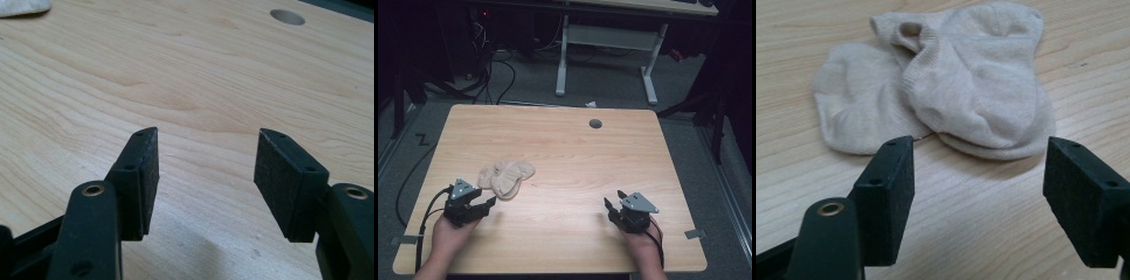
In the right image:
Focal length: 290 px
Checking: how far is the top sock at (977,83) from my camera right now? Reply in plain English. The top sock at (977,83) lies at roughly 15.0 cm from the camera.
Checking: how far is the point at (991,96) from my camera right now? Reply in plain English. The point at (991,96) lies at roughly 14.8 cm from the camera.
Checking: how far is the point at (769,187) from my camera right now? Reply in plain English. The point at (769,187) lies at roughly 13.8 cm from the camera.
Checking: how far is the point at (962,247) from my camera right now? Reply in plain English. The point at (962,247) lies at roughly 12.7 cm from the camera.
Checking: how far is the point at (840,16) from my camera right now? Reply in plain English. The point at (840,16) lies at roughly 21.5 cm from the camera.
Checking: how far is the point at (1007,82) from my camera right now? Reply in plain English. The point at (1007,82) lies at roughly 15.0 cm from the camera.
